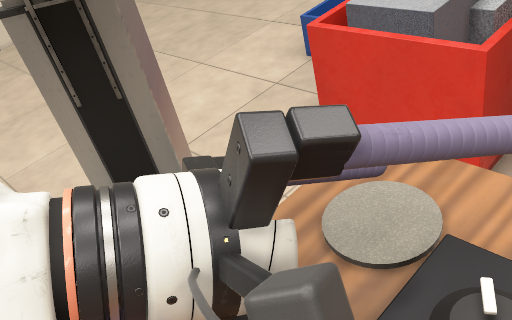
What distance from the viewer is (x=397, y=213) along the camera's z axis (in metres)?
0.41

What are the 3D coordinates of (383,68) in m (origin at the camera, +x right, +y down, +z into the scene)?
(0.403, -0.289, 1.520)

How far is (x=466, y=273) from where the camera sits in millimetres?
316

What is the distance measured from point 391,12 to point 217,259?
148.8 cm

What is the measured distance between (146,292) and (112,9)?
0.88m

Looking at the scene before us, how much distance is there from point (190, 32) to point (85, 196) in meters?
3.16

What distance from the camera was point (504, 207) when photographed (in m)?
0.40

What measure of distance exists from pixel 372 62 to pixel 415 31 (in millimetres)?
157

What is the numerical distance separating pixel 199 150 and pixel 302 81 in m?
0.64

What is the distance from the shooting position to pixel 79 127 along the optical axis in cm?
112.2

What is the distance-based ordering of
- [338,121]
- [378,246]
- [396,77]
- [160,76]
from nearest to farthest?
[338,121] → [378,246] → [160,76] → [396,77]

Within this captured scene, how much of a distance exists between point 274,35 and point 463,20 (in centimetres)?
143.2

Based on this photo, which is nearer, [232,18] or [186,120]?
[186,120]

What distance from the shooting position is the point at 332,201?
0.44m

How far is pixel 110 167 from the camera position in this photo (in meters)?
1.19

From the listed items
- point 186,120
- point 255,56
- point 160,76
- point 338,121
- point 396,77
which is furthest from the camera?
point 255,56

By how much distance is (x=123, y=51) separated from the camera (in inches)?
39.73

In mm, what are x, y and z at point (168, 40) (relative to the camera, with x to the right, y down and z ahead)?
(-579, -791, 3177)

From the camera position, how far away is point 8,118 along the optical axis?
2730 mm

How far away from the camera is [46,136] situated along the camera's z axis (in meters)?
2.44

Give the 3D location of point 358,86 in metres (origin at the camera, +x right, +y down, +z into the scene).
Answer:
(0.350, -0.251, 1.640)

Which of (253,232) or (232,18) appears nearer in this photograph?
(253,232)

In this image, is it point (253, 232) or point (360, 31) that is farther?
point (360, 31)
